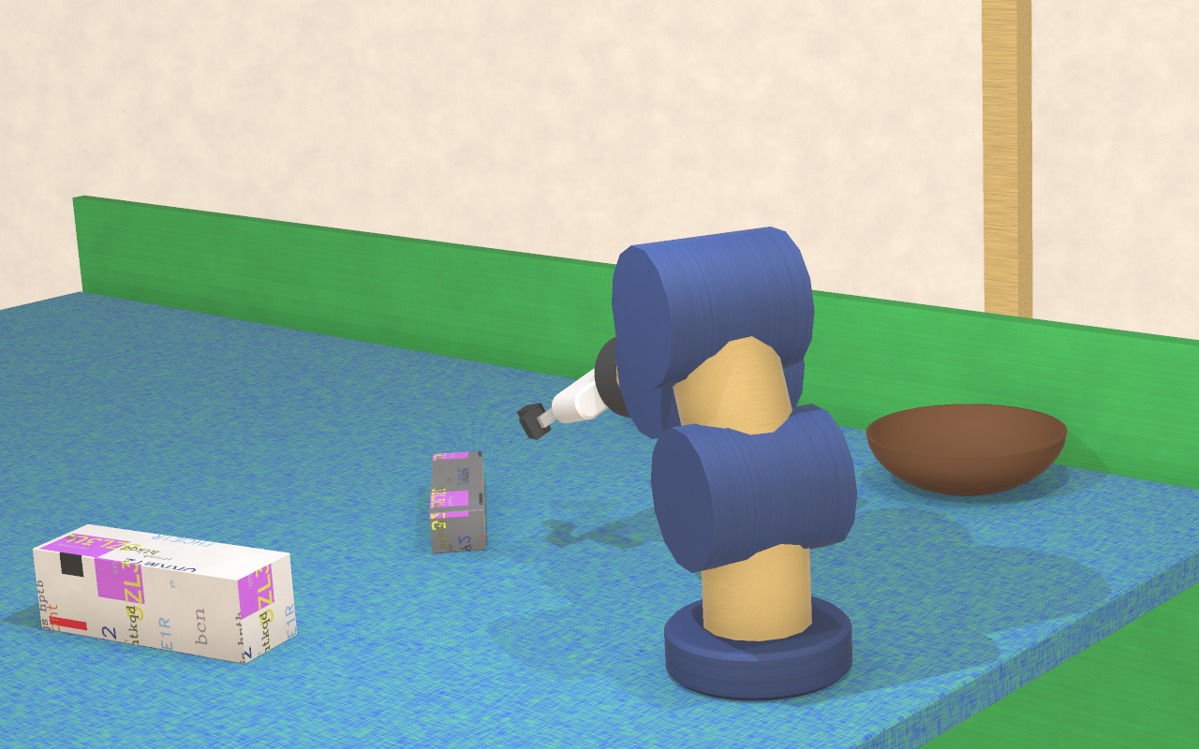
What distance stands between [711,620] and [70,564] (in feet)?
1.68

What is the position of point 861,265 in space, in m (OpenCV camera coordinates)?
(0.511, -0.213, 4.420)

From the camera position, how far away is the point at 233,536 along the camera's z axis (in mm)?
1996

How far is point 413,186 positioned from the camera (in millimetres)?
4587

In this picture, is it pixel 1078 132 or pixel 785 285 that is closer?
pixel 785 285

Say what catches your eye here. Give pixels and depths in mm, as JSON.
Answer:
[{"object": "bowl", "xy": [967, 440], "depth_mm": 2098}]

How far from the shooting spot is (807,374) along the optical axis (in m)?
2.27

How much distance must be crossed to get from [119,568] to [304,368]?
862mm

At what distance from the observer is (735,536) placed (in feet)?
5.09

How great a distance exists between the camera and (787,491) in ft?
5.11

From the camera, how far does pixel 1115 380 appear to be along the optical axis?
202.9cm

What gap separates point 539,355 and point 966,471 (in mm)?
696

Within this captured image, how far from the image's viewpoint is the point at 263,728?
1.57m

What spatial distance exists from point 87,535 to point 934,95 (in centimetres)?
279.3

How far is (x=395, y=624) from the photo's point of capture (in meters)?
1.76

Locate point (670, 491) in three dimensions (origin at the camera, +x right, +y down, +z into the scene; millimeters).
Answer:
(50, 83, 1599)

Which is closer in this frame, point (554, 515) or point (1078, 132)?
point (554, 515)

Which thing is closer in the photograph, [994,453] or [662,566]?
[662,566]
